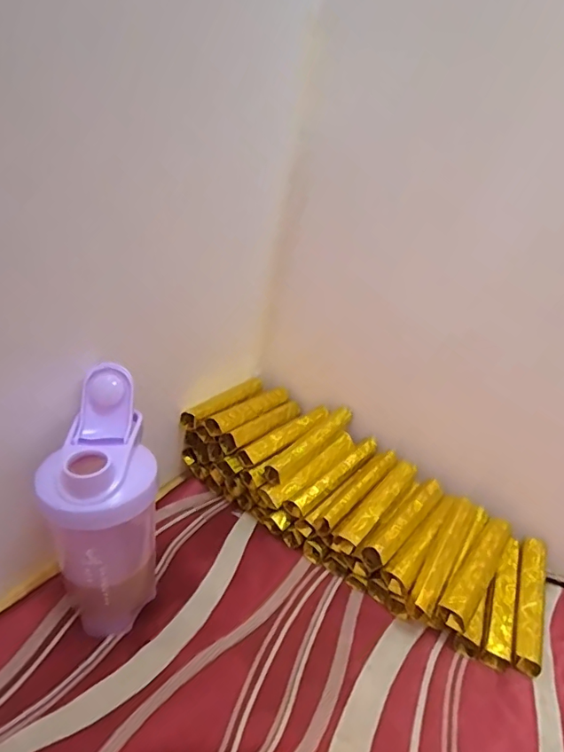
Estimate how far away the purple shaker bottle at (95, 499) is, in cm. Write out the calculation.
Edges: (85, 379), (149, 601)
Real size ≈ 18.9 cm
Size in the image = √((149 − 85)² + (601 − 379)²) = 231 px
Focal length ≈ 500 px
Distance = focal length × real size / size in the image = 500 × 18.9 / 231 = 40.9 cm
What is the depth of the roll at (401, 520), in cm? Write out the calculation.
Edges: (438, 484), (364, 566)
Real size ≈ 11.1 cm
Size in the image = √((438 − 364)² + (566 − 484)²) = 110 px
Distance = focal length × real size / size in the image = 500 × 11.1 / 110 = 50.5 cm
